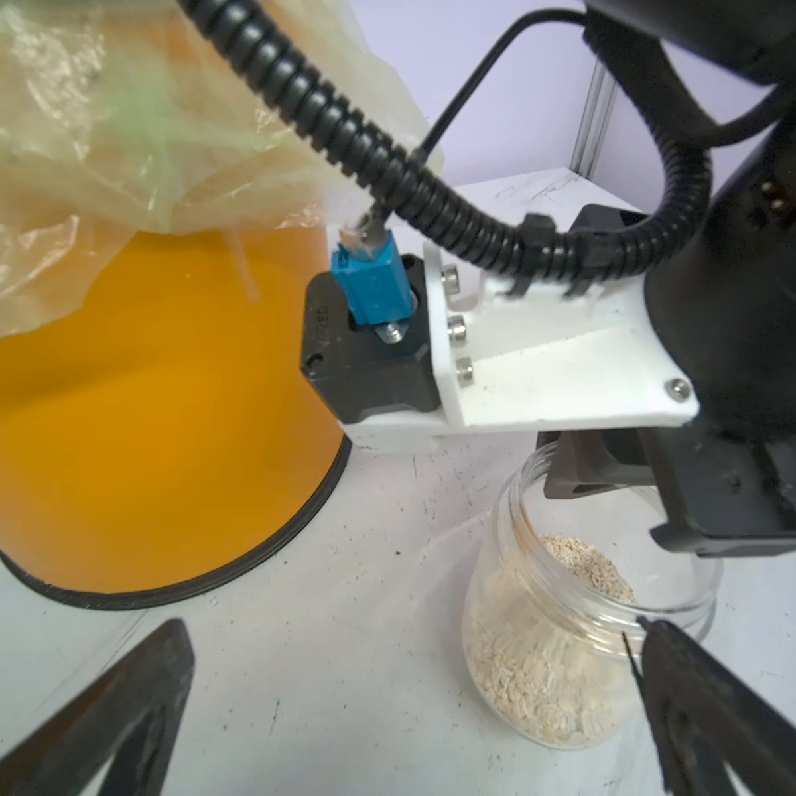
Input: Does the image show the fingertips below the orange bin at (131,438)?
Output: Yes.
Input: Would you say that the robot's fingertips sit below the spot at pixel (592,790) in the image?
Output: No.
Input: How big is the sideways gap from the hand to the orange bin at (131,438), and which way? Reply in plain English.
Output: The lateral move that lines the hand up with the orange bin at (131,438) is 4.4 in to the left.
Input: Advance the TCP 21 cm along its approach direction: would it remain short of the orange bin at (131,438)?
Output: no
